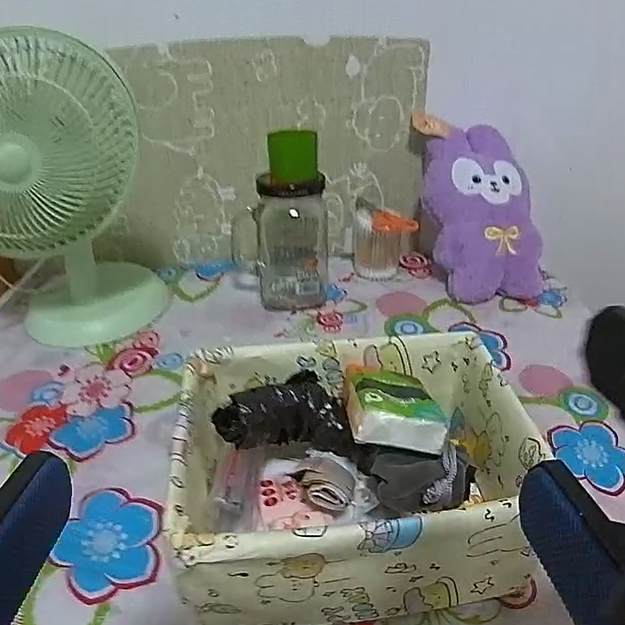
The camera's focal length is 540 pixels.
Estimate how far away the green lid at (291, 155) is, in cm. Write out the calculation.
True span ≈ 5.4 cm
Edges: (291, 129), (293, 183)
Apparent span = √((293 - 291)² + (183 - 129)²) = 54 px
Depth = focal length · true span / apparent span = 540 · 5.4 / 54 = 54.0 cm
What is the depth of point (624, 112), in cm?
64.4
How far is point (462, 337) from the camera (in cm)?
35.5
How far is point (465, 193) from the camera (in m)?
0.58
